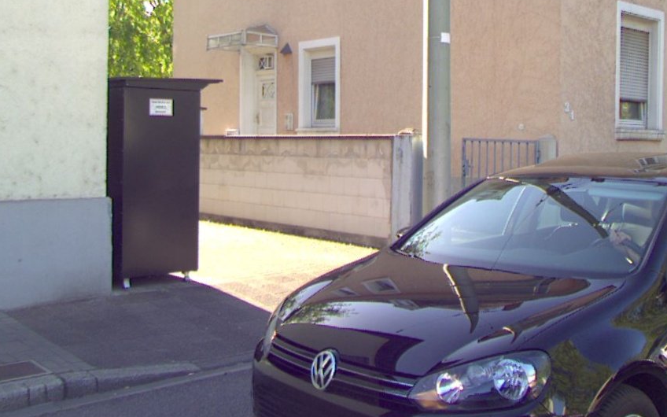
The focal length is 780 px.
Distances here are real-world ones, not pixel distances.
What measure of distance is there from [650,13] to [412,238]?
38.2 feet

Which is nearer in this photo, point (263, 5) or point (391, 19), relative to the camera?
point (391, 19)

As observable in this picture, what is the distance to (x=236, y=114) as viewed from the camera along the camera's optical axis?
61.1 ft

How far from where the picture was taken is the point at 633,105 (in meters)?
14.4

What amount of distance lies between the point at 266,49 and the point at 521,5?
7.13 meters

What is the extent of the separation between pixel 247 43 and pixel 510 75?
7.45m

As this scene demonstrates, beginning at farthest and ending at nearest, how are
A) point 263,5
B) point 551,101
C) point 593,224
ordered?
point 263,5
point 551,101
point 593,224

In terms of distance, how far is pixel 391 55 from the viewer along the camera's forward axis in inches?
581

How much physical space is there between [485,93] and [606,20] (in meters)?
2.26

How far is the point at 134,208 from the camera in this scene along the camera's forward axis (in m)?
7.35

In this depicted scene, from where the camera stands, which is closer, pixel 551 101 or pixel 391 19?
pixel 551 101

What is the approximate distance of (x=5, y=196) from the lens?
655cm

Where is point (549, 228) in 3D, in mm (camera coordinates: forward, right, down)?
(5373, 1456, 127)

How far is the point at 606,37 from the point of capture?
42.5ft

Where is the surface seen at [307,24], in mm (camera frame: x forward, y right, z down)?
(16520, -560, -3787)

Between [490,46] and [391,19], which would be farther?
[391,19]

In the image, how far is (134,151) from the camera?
24.1ft

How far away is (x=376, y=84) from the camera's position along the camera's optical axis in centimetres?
1505

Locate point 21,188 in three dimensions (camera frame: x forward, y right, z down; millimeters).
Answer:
(6631, -2685, -164)

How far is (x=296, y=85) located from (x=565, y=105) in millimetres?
6463

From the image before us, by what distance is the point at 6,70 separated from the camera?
649 centimetres

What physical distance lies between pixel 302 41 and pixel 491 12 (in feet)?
16.1

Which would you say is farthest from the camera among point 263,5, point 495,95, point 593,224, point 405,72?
point 263,5
